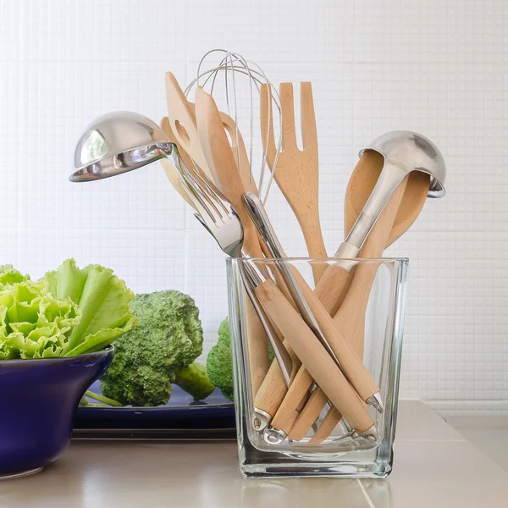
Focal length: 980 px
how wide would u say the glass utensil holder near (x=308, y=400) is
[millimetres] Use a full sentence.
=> For the glass utensil holder near (x=308, y=400), the width is 150 mm.
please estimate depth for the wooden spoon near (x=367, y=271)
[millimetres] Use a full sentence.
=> The distance from the camera to the wooden spoon near (x=367, y=271) is 669 mm.
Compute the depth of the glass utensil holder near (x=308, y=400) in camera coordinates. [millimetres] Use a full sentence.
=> The range from the camera to the glass utensil holder near (x=308, y=400) is 665 mm.
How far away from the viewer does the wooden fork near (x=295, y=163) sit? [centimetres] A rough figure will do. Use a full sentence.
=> The wooden fork near (x=295, y=163) is at a depth of 72 cm.
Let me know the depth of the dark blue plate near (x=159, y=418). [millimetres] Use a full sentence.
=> Seen from the camera, the dark blue plate near (x=159, y=418) lies at a depth of 778 mm.
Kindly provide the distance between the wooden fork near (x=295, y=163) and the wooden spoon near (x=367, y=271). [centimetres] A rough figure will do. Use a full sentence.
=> The estimated distance from the wooden spoon near (x=367, y=271) to the wooden fork near (x=295, y=163) is 11 cm.
